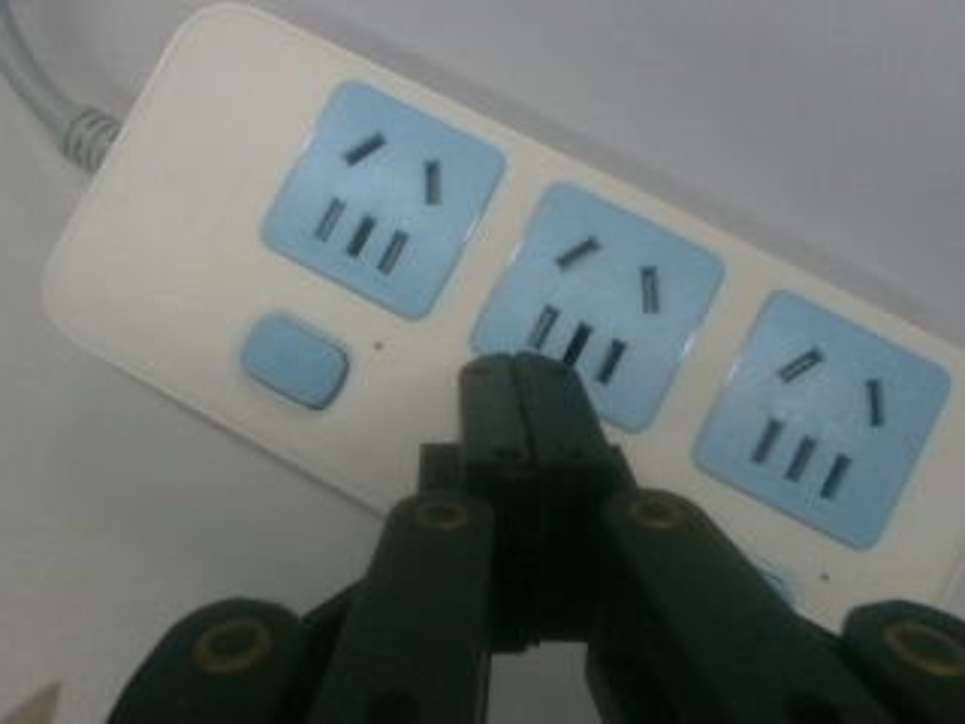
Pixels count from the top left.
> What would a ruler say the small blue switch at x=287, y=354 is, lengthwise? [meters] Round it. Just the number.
0.02
